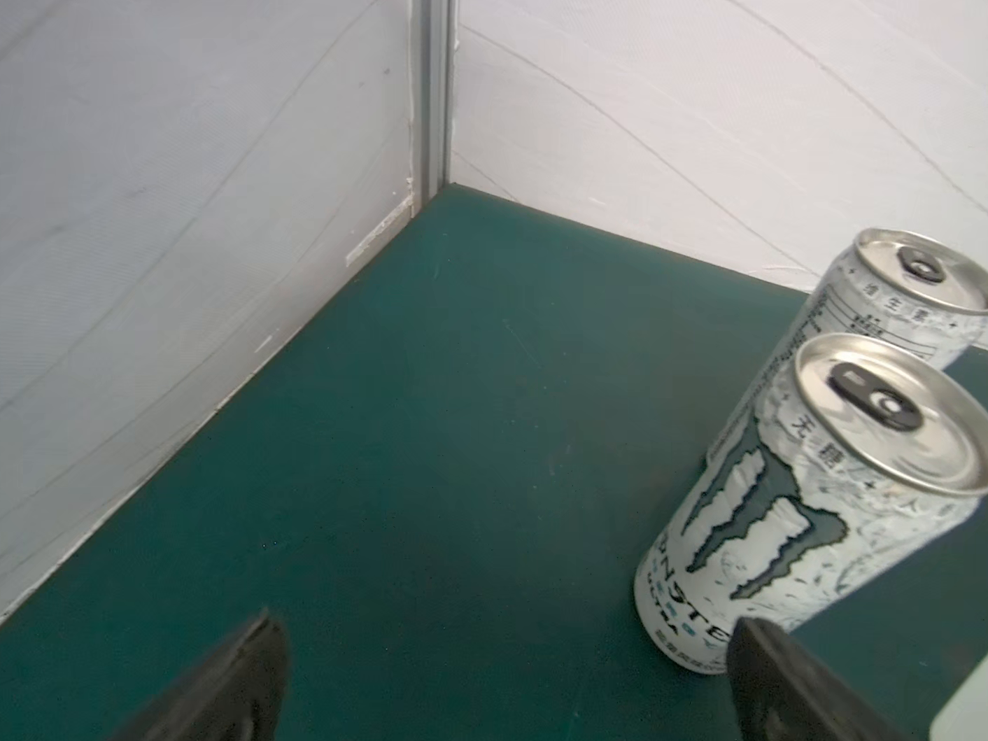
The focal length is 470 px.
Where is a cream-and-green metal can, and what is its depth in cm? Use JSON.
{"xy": [867, 454], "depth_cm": 11.4}
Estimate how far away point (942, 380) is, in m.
0.137
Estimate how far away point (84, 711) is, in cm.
17.6
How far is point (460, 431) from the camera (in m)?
0.282
